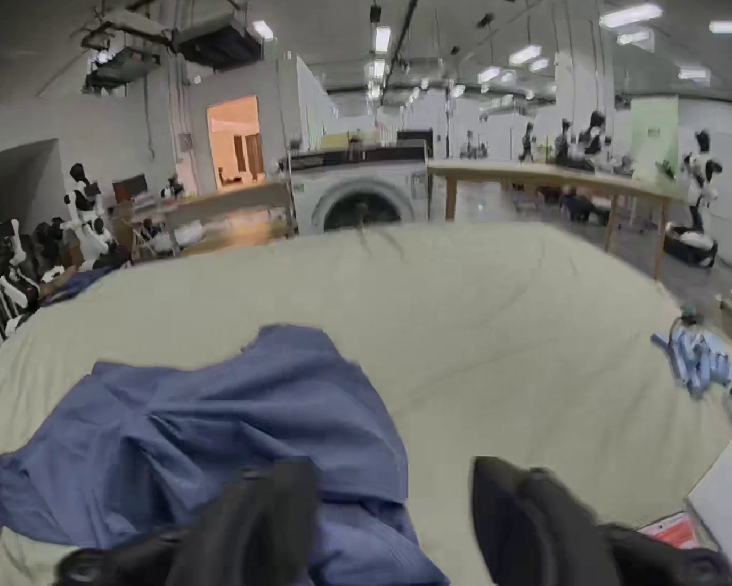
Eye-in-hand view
Compare the depth of the surface at (332, 149) and the surface at (405, 288); which is closer to the camera? The surface at (405, 288).
What is the depth value of the surface at (161, 215)? About 4.6 ft.
Does the camera see the surface at (435, 411) at a greater distance than the surface at (140, 359)? No.
Judge whether the surface at (364, 93) lies more than 50 ft away from the camera. No.
